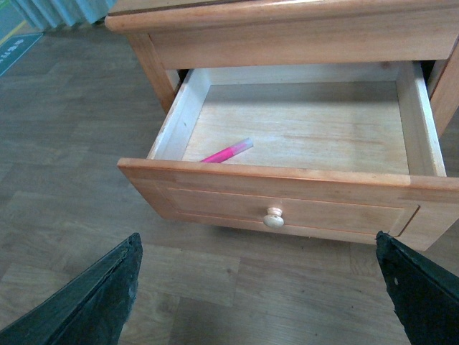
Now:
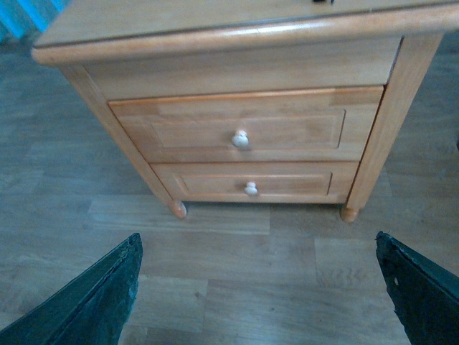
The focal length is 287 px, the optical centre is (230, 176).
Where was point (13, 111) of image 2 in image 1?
[64, 91]
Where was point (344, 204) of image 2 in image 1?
hidden
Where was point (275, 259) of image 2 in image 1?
[308, 244]
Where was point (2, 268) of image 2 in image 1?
[50, 232]
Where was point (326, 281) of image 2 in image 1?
[360, 269]
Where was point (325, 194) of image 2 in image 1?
hidden
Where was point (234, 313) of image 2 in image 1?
[265, 292]
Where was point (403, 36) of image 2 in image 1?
out of view
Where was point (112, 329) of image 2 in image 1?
on the gripper
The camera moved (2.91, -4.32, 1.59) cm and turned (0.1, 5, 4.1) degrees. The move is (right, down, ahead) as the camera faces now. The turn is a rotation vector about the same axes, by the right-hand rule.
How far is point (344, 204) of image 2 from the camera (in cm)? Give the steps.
Match in image 1: hidden, so can't triangulate
Estimated depth ~ 61.0 cm
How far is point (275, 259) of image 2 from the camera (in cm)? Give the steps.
Match in image 1: (308, 244)
Lens distortion: small
Without the rotation = (308, 244) rotated by (-0.1, -5, -4.1) degrees = (286, 238)
Disparity in y = 238 - 259 = -21 px
Pixels from centre = 238 - 176 = 62 px
Depth = (focal length * move down - pixels from centre * move ahead) / disparity = (287 * (-4.32) - 62 * 1.59) / (-21) = (-1239.84 - 98.58) / (-21) = -1338.42 / (-21) = 63.7 cm
